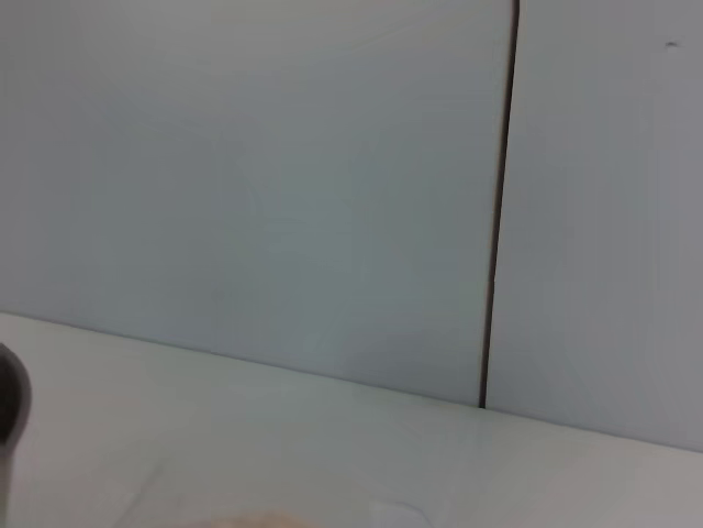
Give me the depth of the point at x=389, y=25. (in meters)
0.364 meters.
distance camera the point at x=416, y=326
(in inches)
16.1 inches.
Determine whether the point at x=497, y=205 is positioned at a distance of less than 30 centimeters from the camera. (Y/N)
N.
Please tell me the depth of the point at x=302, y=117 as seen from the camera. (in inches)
15.7 inches.
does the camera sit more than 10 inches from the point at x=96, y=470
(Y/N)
Y.
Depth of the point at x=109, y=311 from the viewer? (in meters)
0.502 meters.
